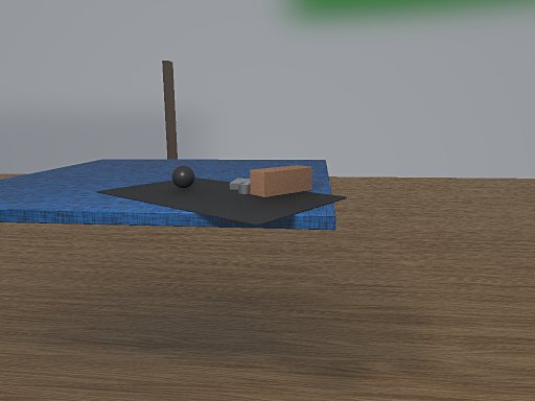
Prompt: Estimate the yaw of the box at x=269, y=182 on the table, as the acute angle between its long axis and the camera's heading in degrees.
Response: 52 degrees

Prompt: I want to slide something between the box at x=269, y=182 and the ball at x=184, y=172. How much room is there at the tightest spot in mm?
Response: 168 millimetres

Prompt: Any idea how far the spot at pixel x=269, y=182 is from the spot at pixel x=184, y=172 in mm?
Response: 232 millimetres

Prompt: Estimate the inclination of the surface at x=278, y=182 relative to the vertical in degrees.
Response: 0 degrees

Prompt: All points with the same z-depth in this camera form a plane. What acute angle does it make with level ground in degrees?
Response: 79 degrees

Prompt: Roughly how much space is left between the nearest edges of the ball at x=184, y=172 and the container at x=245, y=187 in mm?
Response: 130 millimetres

